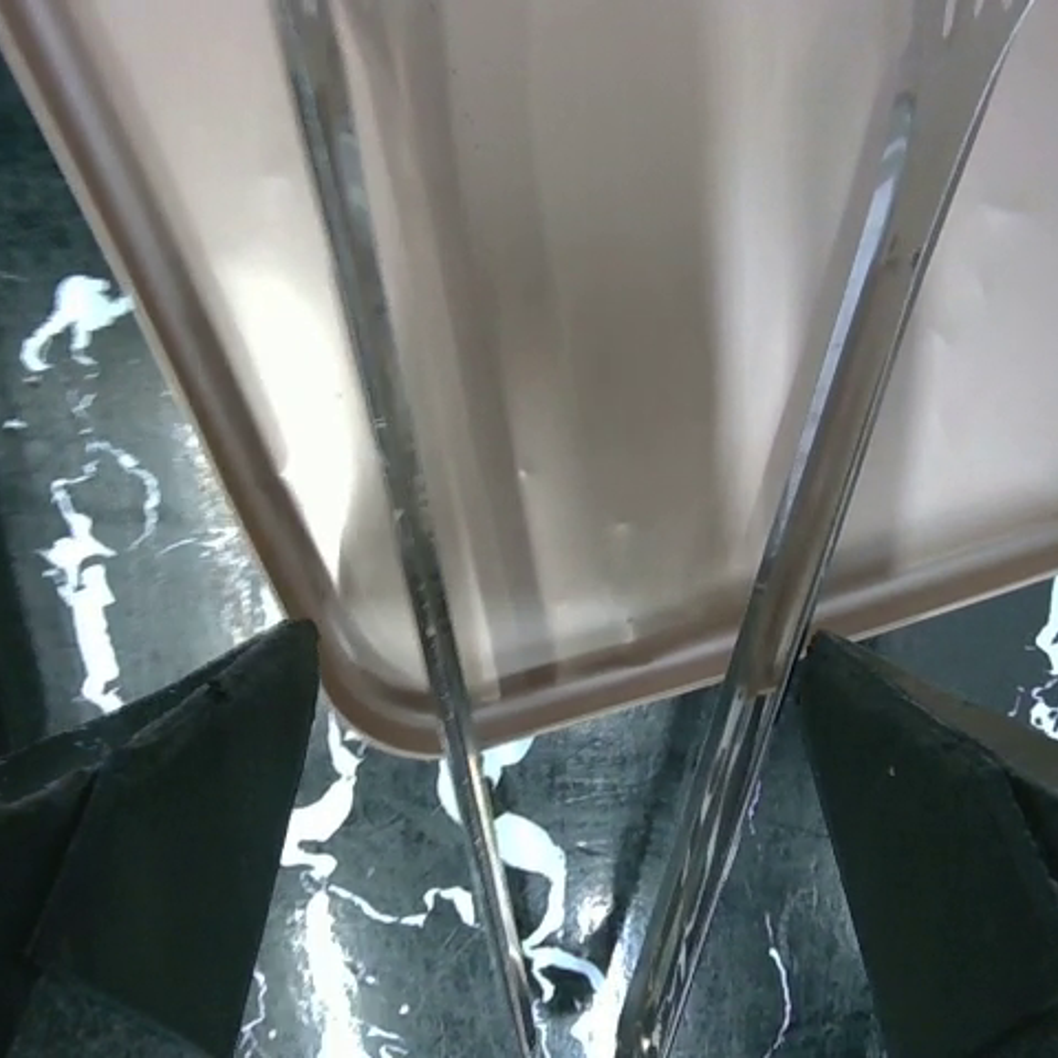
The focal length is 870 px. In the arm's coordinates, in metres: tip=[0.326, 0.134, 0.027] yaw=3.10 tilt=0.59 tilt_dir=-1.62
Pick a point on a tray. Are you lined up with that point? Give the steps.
Tray: at (607, 181)
Where the gripper would land: (550, 615)
Gap right in the image ≈ 0.010 m
Gap up in the image ≈ 0.077 m
Image right, in the arm's axes = (cos(yaw), sin(yaw)) = (cos(3.10), sin(3.10)) = (-0.999, 0.042)
Image up, in the arm's axes = (-sin(yaw), cos(yaw)) = (-0.042, -0.999)
Move = gap right × image right + gap up × image up = 0.010 × (-0.999, 0.042) + 0.077 × (-0.042, -0.999) = (-0.013, -0.077) m
New position = tip + move = (0.326, 0.134) + (-0.013, -0.077) = (0.313, 0.057) m
Length of the move = √((-0.013)² + (-0.077)²) = 0.078 m
Lined up (within 0.02 m)? 0.078 ≥ 0.02, so no
